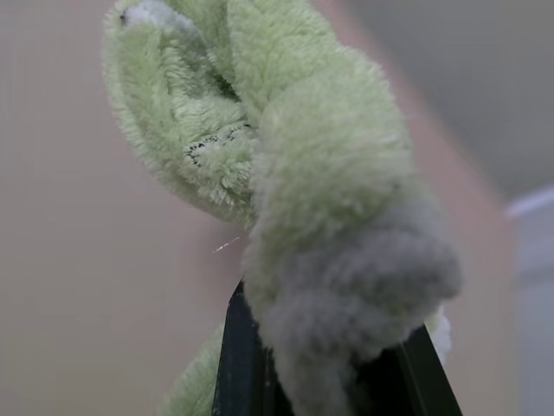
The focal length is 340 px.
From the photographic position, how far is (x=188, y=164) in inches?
3.36

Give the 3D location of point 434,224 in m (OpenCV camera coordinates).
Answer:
(0.032, 0.003, 0.066)

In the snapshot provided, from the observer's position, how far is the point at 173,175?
87 mm

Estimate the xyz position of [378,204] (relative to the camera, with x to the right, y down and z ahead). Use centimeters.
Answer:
(2.1, 0.0, 6.8)

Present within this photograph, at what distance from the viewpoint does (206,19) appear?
84 millimetres

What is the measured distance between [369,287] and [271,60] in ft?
0.16

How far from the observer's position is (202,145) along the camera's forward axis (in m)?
0.09

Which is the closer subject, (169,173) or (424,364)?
(424,364)

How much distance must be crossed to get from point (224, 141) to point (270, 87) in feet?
0.06

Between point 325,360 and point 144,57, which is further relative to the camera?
point 144,57

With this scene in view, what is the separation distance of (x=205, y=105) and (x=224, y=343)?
5.9 cm

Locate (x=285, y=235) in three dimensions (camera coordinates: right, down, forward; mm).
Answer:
(3, 6, 68)

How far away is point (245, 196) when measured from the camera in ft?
0.27

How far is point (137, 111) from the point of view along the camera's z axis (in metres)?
0.09

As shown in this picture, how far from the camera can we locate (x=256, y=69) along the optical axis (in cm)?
7.3

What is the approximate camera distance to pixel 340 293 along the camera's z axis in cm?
6.5

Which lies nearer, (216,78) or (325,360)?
(325,360)

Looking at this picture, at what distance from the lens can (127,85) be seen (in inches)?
3.30

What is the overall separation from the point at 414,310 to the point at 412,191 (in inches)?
0.93
